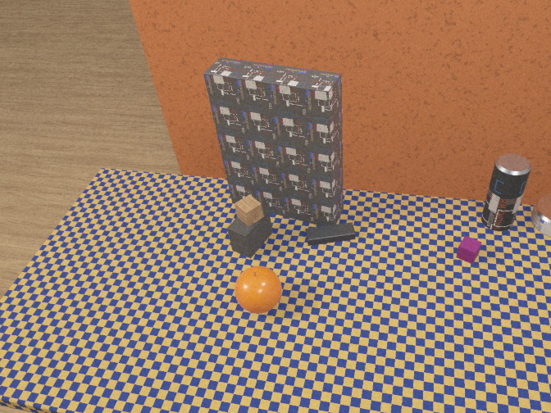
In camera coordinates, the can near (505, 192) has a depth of 789 mm.
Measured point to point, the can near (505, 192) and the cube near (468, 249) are 108 mm apart.
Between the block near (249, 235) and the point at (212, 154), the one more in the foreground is the block near (249, 235).
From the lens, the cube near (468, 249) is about 796 mm away.
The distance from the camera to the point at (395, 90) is 1157 mm.
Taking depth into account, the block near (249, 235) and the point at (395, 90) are 555 mm apart.
